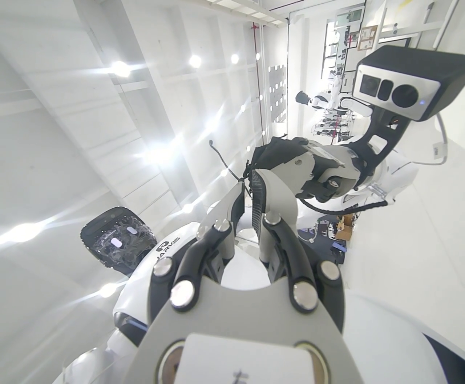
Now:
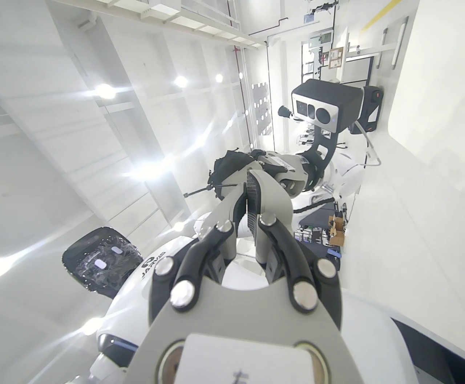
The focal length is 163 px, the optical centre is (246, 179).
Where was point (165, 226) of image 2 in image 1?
[175, 207]
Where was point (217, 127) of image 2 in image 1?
[230, 112]
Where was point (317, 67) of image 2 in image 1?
[341, 50]
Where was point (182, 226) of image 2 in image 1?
[191, 207]
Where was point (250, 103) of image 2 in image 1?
[265, 87]
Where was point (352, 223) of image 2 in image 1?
[363, 219]
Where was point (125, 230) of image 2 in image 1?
[139, 208]
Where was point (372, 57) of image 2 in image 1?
[408, 39]
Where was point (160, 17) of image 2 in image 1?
out of view
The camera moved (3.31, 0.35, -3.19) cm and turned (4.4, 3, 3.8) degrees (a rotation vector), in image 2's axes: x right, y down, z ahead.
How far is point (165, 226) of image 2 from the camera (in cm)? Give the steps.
In image 1: (175, 207)
Lens distortion: small
With the camera's turn undone = (175, 207) rotated by (-4.4, -3, -3.8) degrees = (166, 226)
Disparity in x = 166 - 165 = 1 px, too small to triangulate
Estimated depth ≈ 419.7 cm
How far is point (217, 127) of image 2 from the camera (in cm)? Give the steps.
In image 1: (230, 112)
Lens distortion: small
With the camera's turn undone = (230, 112) rotated by (-4.4, -3, -3.8) degrees = (218, 127)
Disparity in x = 218 - 217 = 1 px, too small to triangulate
Estimated depth ≈ 562.8 cm
